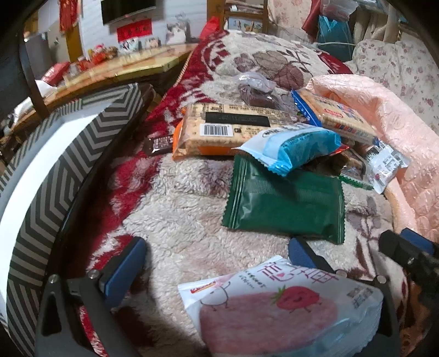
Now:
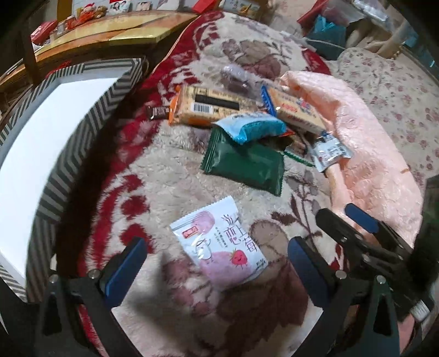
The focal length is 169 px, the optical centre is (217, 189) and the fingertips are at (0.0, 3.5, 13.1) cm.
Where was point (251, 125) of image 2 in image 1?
[294, 141]
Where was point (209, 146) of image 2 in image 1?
[233, 186]
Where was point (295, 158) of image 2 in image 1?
[354, 182]
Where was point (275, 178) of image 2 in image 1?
[336, 221]
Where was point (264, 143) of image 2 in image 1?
[309, 169]
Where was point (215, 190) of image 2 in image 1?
[249, 257]
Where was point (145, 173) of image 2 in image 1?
[142, 233]
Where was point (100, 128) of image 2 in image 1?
[88, 172]
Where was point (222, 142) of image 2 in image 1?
[252, 177]
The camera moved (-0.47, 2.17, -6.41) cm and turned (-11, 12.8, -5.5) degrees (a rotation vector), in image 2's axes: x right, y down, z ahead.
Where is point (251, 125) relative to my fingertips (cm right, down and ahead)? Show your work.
Same point in image 1: (294, 141)
Lens distortion: too large to triangulate
Depth: about 15.8 cm
Right of the camera: about 3.4 cm
Down from the camera: about -6.4 cm
From the fingertips = (right, down, depth) - fingertips = (3.4, -6.4, 15.8) - (0.0, 3.5, 13.1) = (3.4, -9.9, 2.7) cm
Between the fingers? no
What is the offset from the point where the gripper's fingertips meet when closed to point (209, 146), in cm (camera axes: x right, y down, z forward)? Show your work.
Same point in image 1: (233, 186)
Lens distortion: small
Without the rotation = (233, 186) rotated by (11, -12.8, 5.5) degrees = (197, 153)
Parallax in x = 197 - 209 = -12 px
Pixels from centre = 197 - 217 = -20 px
Depth = (focal length * move right - pixels from centre * move ahead) / parallax = (169 * (-0.47) - (-20) * (-6.41)) / (-12) = (-79.43 - 128.2) / (-12) = -207.63 / (-12) = 17.3 cm
Right of the camera = (x - centre x) * depth / focal length = (209 - 217) * 17.3 / 169 = -0.8 cm
Down from the camera = (y - centre y) * depth / focal length = (146 - 189) * 17.3 / 169 = -4.4 cm
From the fingertips = (right, down, depth) - fingertips = (-0.8, -4.4, 17.3) - (0.0, 3.5, 13.1) = (-0.8, -7.9, 4.2) cm
Between the fingers? no
